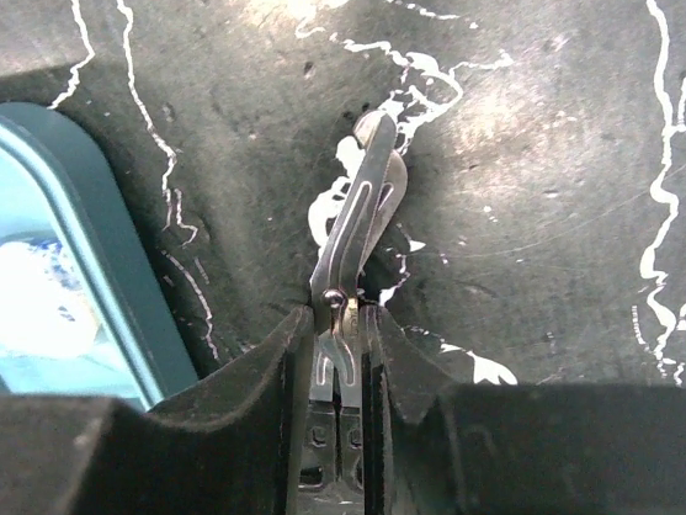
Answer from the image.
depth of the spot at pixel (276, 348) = 10 centimeters
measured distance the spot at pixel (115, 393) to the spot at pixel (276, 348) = 10 centimeters
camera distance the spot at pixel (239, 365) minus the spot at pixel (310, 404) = -7 centimeters
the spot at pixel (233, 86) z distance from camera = 12 centimeters
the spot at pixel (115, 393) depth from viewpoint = 17 centimeters
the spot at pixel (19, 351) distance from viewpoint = 15 centimeters
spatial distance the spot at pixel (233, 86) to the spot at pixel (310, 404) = 11 centimeters
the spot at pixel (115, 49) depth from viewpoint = 12 centimeters
